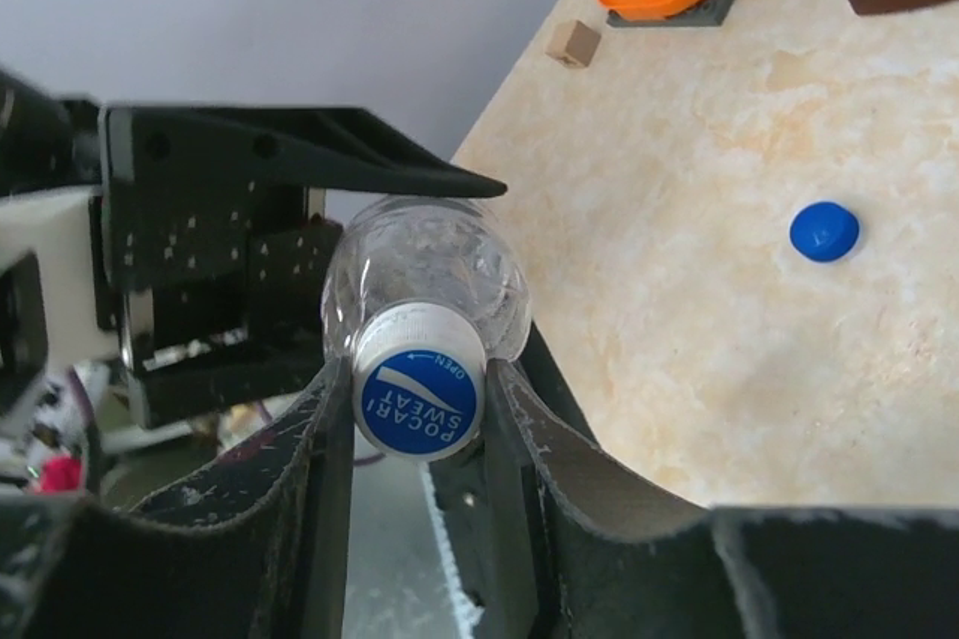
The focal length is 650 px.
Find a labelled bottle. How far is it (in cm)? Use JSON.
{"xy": [416, 332], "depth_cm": 12.9}
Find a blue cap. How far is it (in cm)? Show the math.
Pixel: (826, 226)
Endpoints: (803, 209), (846, 253)
Size in the image = √((846 − 803)² + (253 − 209)²) = 62 px
Physical size ≈ 3.0 cm
Distance = focal length × physical size / size in the image = 650 × 3.0 / 62 = 31.5 cm
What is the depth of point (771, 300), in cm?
35.1
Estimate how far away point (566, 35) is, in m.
0.57
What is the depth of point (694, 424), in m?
0.36
